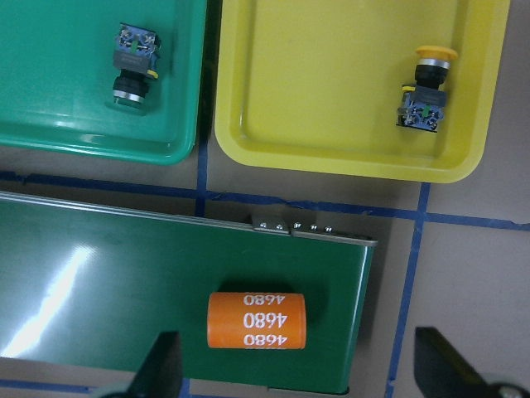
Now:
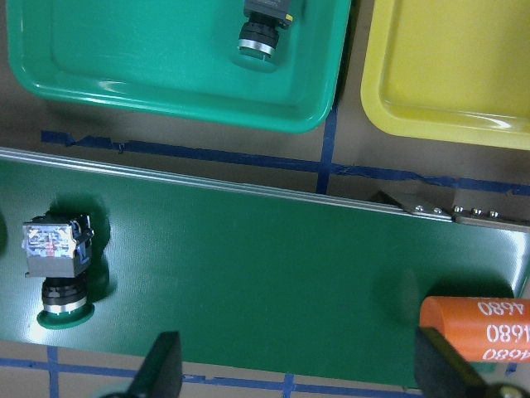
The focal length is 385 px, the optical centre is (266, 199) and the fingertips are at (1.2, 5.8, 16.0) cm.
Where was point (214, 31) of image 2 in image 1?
[98, 83]
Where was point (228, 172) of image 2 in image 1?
[115, 198]
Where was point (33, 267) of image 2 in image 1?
out of view
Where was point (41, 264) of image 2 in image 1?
out of view
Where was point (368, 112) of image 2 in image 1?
[223, 146]
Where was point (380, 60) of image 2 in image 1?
[228, 104]
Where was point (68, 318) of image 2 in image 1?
out of view
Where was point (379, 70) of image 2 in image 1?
[228, 111]
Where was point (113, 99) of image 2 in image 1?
[10, 140]
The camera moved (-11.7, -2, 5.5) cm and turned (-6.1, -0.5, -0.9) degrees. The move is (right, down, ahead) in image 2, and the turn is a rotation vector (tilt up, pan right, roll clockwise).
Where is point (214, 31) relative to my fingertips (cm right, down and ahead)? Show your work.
Same point in image 1: (98, 83)
Lens distortion: small
With the camera's turn undone = (98, 83) rotated by (6.1, 0.5, 0.9) degrees = (98, 34)
Shift in x = 98 - 214 = -116 px
Pixels from centre = 98 - 266 = -168 px
Depth = (focal length × move right - pixels from centre × move ahead) / shift = (385 × (-11.7) - (-168) × 5.5) / (-116) = (-4504.5 - (-924)) / (-116) = -3580.5 / (-116) = 30.9 cm
Right of the camera = (x - centre x) × depth / focal length = (214 - 266) × 30.9 / 385 = -4.2 cm
Down from the camera = (y - centre y) × depth / focal length = (31 - 199) × 30.9 / 385 = -13.5 cm
Offset = (right, down, depth) - fingertips = (-4.2, -13.5, 30.9) - (1.2, 5.8, 16.0) = (-5.4, -19.3, 14.9) cm
Would closing now pinch that exact spot? no
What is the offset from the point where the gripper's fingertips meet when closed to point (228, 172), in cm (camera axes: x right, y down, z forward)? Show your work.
Same point in image 1: (115, 198)
Lens distortion: small
With the camera's turn undone = (115, 198) rotated by (6.1, 0.5, 0.9) degrees = (118, 155)
Shift in x = 118 - 228 = -110 px
Pixels from centre = 118 - 266 = -148 px
Depth = (focal length × move right - pixels from centre × move ahead) / shift = (385 × (-11.7) - (-148) × 5.5) / (-110) = (-4504.5 - (-814)) / (-110) = -3690.5 / (-110) = 33.5 cm
Right of the camera = (x - centre x) × depth / focal length = (228 - 266) × 33.5 / 385 = -3.3 cm
Down from the camera = (y - centre y) × depth / focal length = (172 - 199) × 33.5 / 385 = -2.3 cm
Offset = (right, down, depth) - fingertips = (-3.3, -2.3, 33.5) - (1.2, 5.8, 16.0) = (-4.5, -8.1, 17.5) cm
Would closing now pinch that exact spot? no
